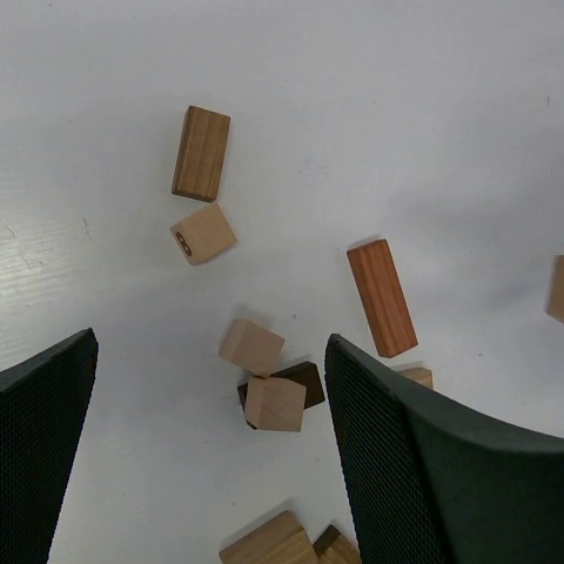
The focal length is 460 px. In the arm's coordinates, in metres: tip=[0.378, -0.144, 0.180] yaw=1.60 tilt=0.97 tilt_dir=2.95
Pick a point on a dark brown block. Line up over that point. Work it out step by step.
Dark brown block: pixel (197, 173)
Where the gripper would land: (144, 323)
Error right in the image ≈ 0.032 m
Error up in the image ≈ 0.102 m
Image right, in the arm's axes = (cos(yaw), sin(yaw)) = (cos(1.60), sin(1.60)) = (-0.029, 1.000)
Image up, in the arm's axes = (-sin(yaw), cos(yaw)) = (-1.000, -0.029)
Move = error right × image right + error up × image up = 0.032 × (-0.029, 1.000) + 0.102 × (-1.000, -0.029) = (-0.103, 0.029) m
Target = tip + move = (0.378, -0.144) + (-0.103, 0.029) = (0.275, -0.115) m
Distance to move = √((-0.103)² + 0.029²) = 0.107 m
Lined up already (within 0.02 m)? 0.107 ≥ 0.02, so no
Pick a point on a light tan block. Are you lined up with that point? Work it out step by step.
Light tan block: pixel (253, 347)
Where the gripper would land: (144, 323)
Error right in the image ≈ 0.069 m
Error up in the image ≈ -0.014 m
Image right, in the arm's axes = (cos(yaw), sin(yaw)) = (cos(1.60), sin(1.60)) = (-0.029, 1.000)
Image up, in the arm's axes = (-sin(yaw), cos(yaw)) = (-1.000, -0.029)
Move = error right × image right + error up × image up = 0.069 × (-0.029, 1.000) + (-0.014) × (-1.000, -0.029) = (0.012, 0.069) m
Target = tip + move = (0.378, -0.144) + (0.012, 0.069) = (0.390, -0.075) m
Distance to move = √(0.012² + 0.069²) = 0.070 m
Lined up (within 0.02 m)? 0.070 ≥ 0.02, so no
